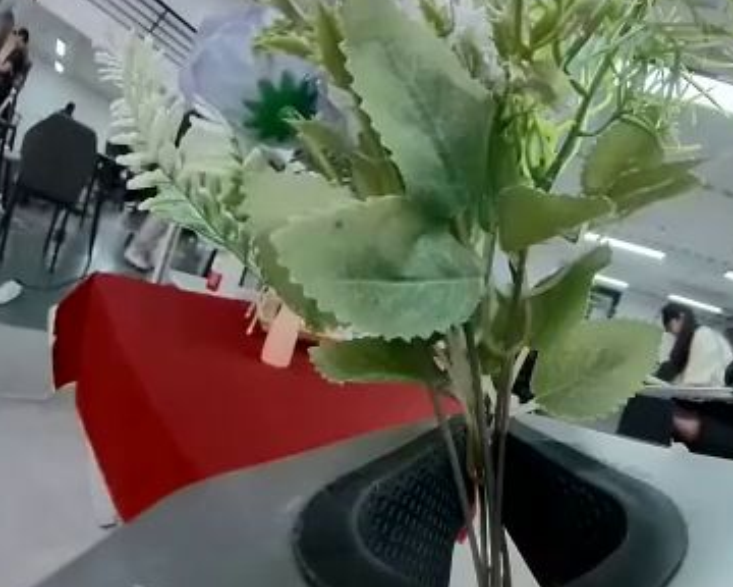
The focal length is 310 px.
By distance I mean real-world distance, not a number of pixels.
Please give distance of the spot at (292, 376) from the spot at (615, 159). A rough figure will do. That's roughly 25 in.
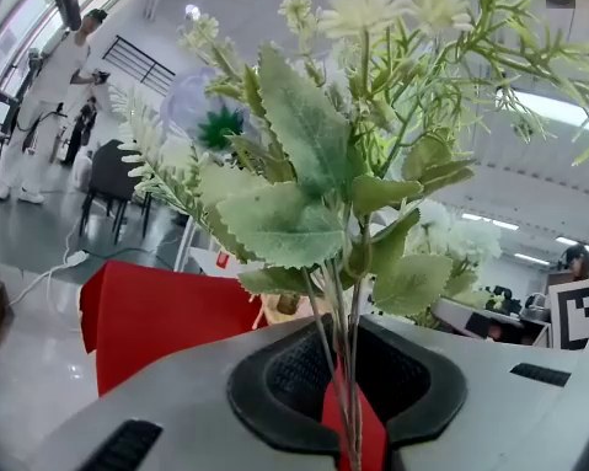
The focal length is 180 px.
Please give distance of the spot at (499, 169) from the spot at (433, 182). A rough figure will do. That's roughly 130 in.
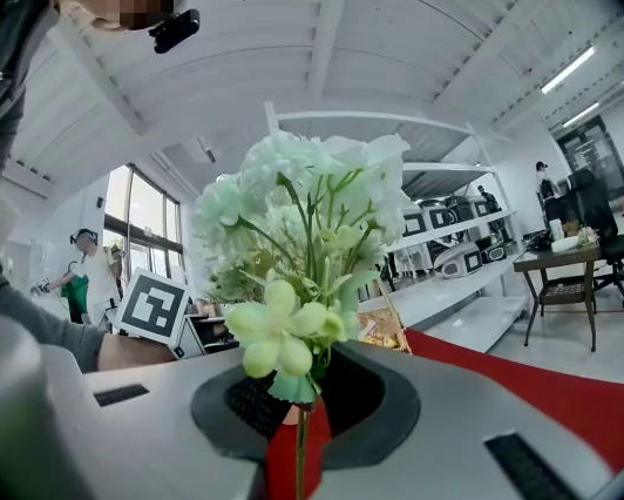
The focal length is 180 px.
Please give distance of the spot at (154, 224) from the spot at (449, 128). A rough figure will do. That's roughly 265 in.
